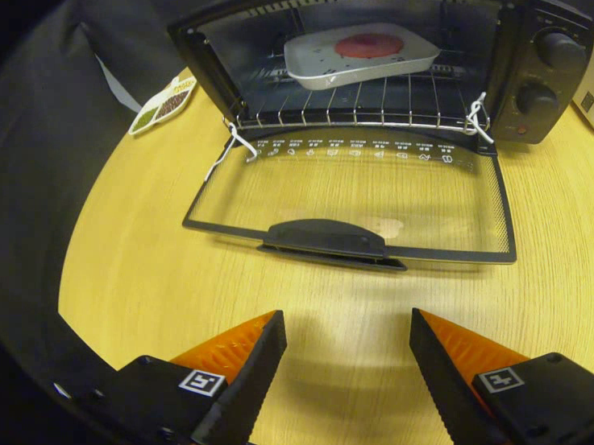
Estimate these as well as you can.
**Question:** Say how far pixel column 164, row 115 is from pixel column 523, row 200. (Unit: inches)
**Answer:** 21.1

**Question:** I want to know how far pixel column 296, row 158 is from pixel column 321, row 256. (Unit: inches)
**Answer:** 4.8

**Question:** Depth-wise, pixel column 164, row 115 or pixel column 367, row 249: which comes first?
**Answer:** pixel column 367, row 249

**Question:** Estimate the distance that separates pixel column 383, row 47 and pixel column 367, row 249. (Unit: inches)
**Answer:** 9.8

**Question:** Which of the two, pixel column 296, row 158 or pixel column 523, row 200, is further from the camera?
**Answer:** pixel column 296, row 158

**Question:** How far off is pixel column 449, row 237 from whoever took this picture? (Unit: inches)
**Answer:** 6.6

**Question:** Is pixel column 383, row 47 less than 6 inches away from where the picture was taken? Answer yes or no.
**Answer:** no

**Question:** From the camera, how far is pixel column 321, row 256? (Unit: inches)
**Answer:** 7.2

